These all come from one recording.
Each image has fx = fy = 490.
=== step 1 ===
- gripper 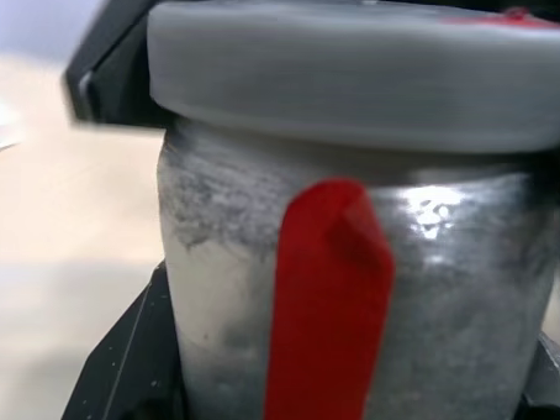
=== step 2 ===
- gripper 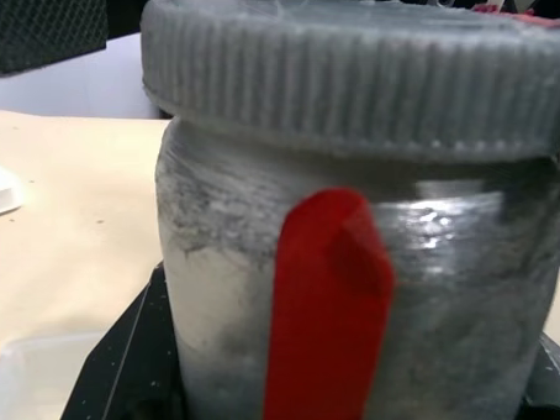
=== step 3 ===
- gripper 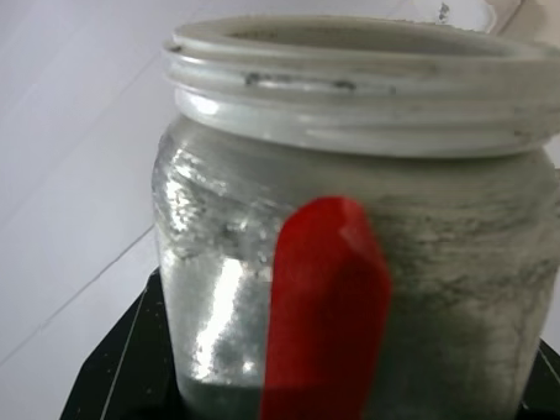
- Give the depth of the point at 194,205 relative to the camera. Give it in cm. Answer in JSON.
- {"answer_cm": 5.8}
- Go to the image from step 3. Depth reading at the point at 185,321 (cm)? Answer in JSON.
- {"answer_cm": 5.9}
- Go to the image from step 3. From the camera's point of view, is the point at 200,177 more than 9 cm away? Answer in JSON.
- {"answer": false}
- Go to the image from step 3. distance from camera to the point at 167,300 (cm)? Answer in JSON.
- {"answer_cm": 6.2}
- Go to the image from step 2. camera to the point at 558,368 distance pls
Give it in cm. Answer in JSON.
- {"answer_cm": 6.4}
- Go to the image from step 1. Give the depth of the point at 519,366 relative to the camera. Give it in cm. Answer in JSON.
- {"answer_cm": 5.8}
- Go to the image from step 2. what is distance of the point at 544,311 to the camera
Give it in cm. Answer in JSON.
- {"answer_cm": 6.0}
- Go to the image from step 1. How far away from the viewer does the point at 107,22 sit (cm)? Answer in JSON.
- {"answer_cm": 6.4}
